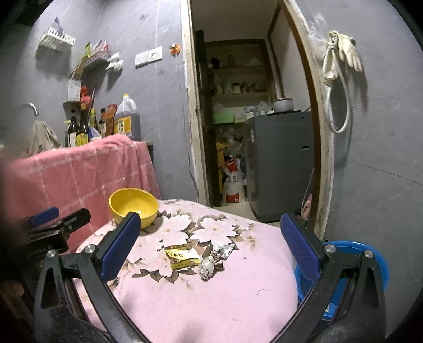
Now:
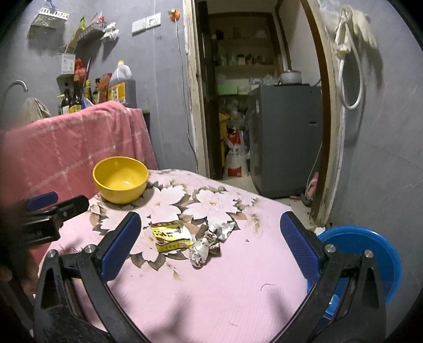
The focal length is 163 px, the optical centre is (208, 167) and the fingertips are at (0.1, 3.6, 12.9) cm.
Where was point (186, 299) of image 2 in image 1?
[197, 304]
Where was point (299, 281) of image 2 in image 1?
[290, 288]
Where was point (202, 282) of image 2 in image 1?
[209, 290]
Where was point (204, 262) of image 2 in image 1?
[211, 275]
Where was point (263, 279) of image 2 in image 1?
[259, 286]
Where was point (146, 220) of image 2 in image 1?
[159, 244]
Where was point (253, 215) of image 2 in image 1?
[249, 237]
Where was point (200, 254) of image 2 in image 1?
[208, 268]
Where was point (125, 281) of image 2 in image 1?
[147, 292]
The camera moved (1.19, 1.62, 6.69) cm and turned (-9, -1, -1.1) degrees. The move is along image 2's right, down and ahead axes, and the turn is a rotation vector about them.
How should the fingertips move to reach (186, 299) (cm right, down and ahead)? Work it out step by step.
In image 1: (197, 304)
Lens distortion: too large to triangulate
Estimated depth ~ 15.1 cm
Right of the camera ~ -2.7 cm
Down from the camera ~ 16.4 cm
Offset = (right, down, depth) - fingertips = (-2.7, 16.4, 15.1) - (0.1, 3.6, 12.9) = (-2.8, 12.8, 2.2) cm
Between the fingers? no
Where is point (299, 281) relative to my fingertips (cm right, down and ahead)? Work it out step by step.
In image 1: (290, 288)
Lens distortion: too large to triangulate
Estimated depth ~ 16.9 cm
Right of the camera ~ 13.5 cm
Down from the camera ~ 16.8 cm
Offset = (right, down, depth) - fingertips = (13.5, 16.8, 16.9) - (0.1, 3.6, 12.9) = (13.4, 13.2, 4.0) cm
Between the fingers? no
